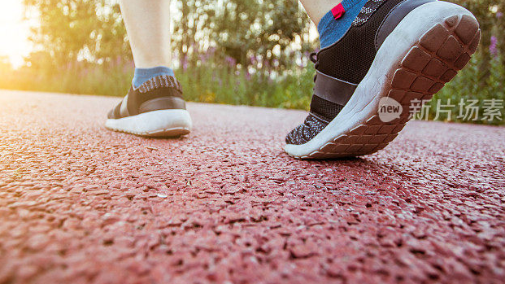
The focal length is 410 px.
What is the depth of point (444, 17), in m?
0.382
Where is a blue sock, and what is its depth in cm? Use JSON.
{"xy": [345, 14], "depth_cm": 45.6}
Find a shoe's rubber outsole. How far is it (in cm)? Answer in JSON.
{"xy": [398, 80], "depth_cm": 40.4}
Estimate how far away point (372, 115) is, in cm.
41.7
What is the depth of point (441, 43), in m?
0.388
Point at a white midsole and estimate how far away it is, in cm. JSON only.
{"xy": [379, 74], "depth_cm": 41.4}
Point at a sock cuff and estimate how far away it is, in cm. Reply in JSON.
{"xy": [350, 2], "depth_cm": 45.5}
